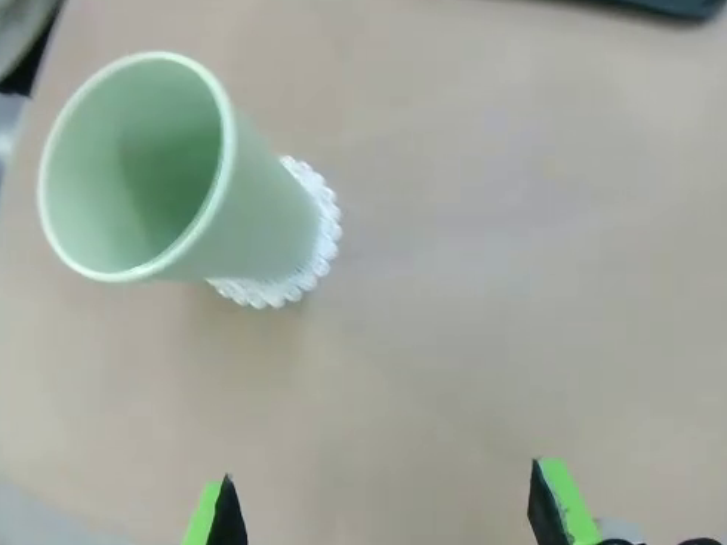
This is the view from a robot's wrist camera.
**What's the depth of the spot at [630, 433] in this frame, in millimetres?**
Somewhere near 291 mm.

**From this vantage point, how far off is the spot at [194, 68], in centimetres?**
Its depth is about 17.7 cm.

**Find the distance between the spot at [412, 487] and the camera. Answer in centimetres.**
I'd say 31.0 cm.

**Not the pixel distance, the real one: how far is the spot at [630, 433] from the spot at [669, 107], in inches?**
They're about 8.3 in apart.

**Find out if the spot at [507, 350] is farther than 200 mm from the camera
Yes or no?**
yes

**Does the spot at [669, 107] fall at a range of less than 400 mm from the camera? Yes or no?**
yes

